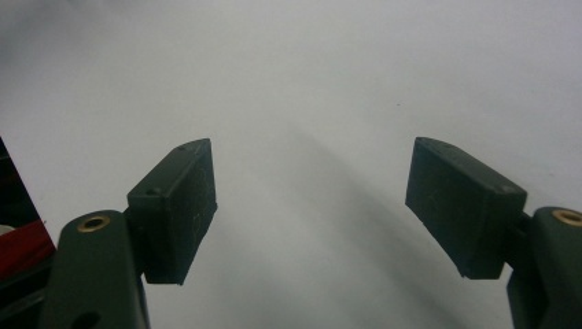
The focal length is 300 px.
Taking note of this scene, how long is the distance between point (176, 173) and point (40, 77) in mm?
276

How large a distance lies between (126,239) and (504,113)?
0.529ft

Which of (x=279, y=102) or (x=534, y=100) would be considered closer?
(x=534, y=100)

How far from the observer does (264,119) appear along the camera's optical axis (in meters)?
0.176

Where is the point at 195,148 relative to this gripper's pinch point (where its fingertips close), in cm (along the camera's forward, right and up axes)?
(-2.0, -3.8, 1.1)

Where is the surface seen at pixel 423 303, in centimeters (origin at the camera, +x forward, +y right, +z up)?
(11.6, 5.2, -5.5)

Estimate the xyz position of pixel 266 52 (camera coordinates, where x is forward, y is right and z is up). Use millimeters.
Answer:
(200, -16, 75)

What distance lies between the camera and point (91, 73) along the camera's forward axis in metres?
0.244

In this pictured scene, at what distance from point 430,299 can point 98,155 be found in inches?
8.36

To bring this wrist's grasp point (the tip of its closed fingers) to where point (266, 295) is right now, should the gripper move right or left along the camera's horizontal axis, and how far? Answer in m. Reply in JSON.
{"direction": "left", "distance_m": 0.019}

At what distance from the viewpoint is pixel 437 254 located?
122 millimetres

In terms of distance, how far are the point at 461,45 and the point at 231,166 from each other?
0.144 metres

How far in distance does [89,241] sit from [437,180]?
0.297 feet

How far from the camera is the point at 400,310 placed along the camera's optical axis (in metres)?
0.117

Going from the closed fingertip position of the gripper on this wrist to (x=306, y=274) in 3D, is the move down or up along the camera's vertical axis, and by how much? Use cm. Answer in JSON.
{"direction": "down", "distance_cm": 4.3}

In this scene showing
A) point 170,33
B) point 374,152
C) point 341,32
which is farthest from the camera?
point 170,33

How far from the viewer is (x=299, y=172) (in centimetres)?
15.6

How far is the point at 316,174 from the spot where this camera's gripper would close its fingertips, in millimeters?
40

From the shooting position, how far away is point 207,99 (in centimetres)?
19.6

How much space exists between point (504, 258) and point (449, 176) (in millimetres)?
24

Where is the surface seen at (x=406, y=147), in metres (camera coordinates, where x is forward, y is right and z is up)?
(0.145, 0.057, 0.008)

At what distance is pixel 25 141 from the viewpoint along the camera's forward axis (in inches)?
9.01

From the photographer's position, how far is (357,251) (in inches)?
5.16

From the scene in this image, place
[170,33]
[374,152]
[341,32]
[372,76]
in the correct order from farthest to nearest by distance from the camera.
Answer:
1. [170,33]
2. [341,32]
3. [372,76]
4. [374,152]

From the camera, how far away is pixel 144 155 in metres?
0.190

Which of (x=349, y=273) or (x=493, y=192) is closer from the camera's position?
(x=493, y=192)
